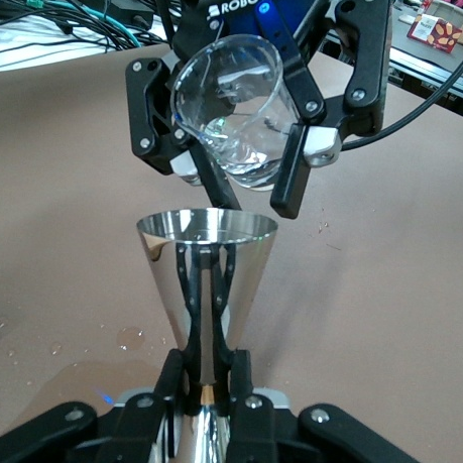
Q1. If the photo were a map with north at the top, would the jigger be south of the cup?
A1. yes

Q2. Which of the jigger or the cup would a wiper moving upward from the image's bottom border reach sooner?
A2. the jigger

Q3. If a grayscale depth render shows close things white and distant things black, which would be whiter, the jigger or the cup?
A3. the jigger

